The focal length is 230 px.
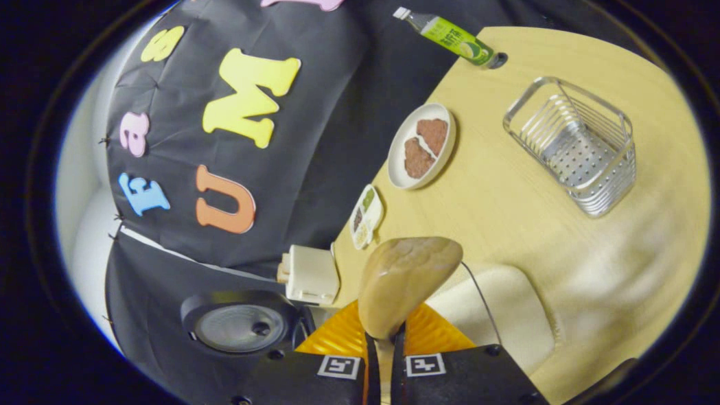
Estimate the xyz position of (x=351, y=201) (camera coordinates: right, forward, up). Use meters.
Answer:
(-0.033, 0.818, 0.004)

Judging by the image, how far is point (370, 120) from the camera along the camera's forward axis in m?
0.634

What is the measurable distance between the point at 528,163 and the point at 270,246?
0.963m

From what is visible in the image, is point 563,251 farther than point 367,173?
No

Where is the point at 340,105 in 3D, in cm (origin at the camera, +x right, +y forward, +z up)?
(-6.5, 60.2, 32.9)

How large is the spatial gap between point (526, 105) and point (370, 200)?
1.427ft

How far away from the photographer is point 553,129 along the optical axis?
16.7 centimetres

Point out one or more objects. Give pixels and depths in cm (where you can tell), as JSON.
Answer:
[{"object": "desk", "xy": [524, 217], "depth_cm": 19.7}, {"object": "wooden spoon", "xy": [401, 282], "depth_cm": 7.6}, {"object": "wire chopstick holder", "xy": [575, 144]}]

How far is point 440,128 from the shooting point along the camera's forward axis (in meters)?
0.368

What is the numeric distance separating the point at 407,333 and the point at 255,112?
748mm

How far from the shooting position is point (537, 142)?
0.622 feet

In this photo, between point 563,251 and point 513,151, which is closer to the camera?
point 563,251

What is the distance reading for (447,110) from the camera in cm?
34.6

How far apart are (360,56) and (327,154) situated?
37.0cm

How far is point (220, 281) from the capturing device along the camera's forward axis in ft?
2.825

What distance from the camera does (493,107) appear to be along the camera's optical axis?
10.62 inches

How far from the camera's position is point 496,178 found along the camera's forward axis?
0.817 feet
